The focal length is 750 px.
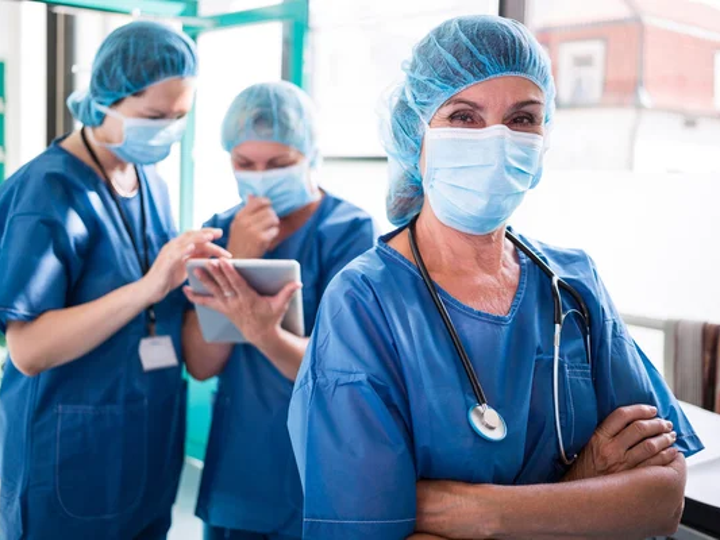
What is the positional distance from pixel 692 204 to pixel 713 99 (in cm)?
30

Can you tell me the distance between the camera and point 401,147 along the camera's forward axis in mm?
1209

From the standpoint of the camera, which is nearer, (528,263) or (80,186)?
(528,263)

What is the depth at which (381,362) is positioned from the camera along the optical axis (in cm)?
100

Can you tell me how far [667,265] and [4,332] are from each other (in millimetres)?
1764

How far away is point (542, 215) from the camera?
2.47m

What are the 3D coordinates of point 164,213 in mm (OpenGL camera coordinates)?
(-487, 139, -1863)

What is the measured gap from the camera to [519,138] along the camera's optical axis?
108cm

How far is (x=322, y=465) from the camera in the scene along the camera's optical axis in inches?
38.6

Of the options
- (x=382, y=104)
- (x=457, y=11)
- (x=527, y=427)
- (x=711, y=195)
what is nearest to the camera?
(x=527, y=427)

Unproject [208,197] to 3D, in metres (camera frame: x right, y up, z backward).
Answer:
(-0.71, 0.34, -3.54)

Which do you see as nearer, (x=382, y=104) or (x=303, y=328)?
(x=382, y=104)

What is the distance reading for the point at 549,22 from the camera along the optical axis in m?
2.39

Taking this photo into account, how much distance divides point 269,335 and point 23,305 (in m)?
0.50

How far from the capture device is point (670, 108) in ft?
7.19

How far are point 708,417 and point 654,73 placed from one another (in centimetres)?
106

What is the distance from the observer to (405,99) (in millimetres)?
1175

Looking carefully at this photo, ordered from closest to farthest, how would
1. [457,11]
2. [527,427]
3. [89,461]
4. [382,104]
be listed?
1. [527,427]
2. [382,104]
3. [89,461]
4. [457,11]

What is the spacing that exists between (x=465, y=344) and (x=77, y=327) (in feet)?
2.75

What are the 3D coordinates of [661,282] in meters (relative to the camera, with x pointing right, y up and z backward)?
(0.88, -0.04, -2.22)

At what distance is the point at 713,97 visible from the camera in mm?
2119

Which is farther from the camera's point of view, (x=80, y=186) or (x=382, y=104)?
(x=80, y=186)

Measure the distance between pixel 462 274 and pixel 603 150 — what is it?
139 cm
